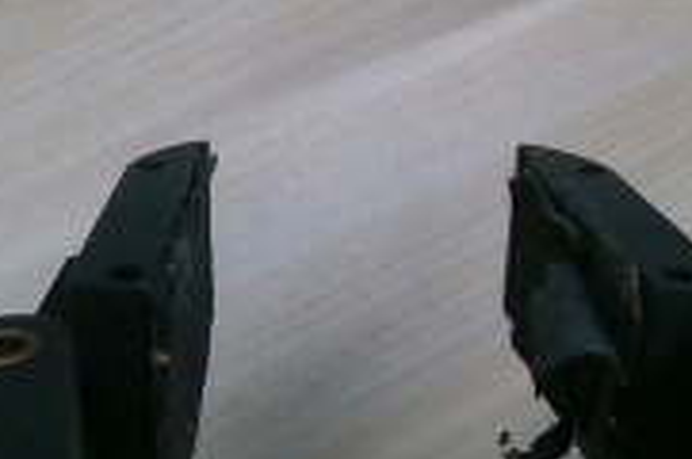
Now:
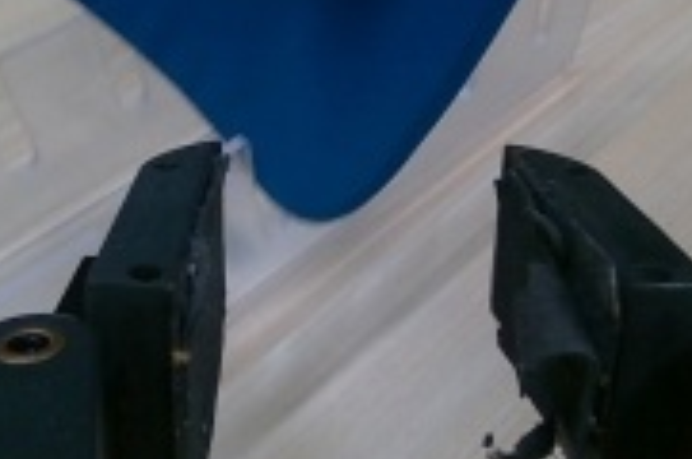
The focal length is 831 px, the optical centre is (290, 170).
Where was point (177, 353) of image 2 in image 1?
on the gripper
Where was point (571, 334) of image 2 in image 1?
on the gripper
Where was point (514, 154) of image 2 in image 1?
on the gripper
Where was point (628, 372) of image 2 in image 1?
on the gripper
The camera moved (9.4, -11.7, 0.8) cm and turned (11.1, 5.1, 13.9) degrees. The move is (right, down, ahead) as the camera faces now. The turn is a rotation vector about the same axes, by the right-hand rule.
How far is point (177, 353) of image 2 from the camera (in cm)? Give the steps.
Match in image 1: it moves with the camera, so can't triangulate
Depth ≈ 7.5 cm
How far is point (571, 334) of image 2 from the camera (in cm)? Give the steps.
Match in image 1: it moves with the camera, so can't triangulate
Depth ≈ 8.1 cm
